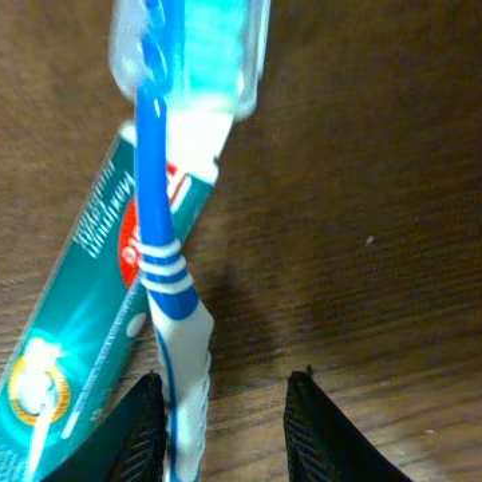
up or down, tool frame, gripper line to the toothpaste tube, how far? 13 mm up
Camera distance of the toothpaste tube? approx. 87 mm
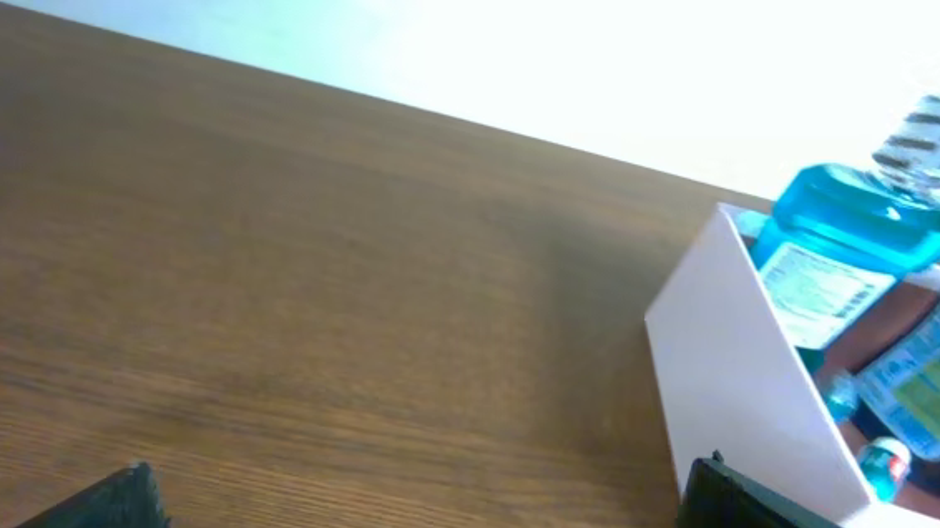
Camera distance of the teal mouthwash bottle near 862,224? approx. 257 mm
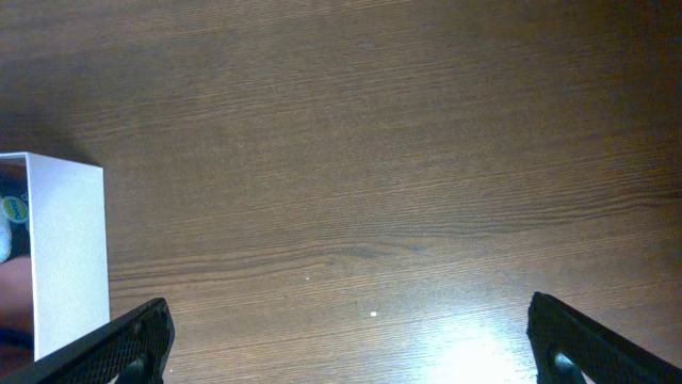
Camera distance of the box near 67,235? approx. 308 mm
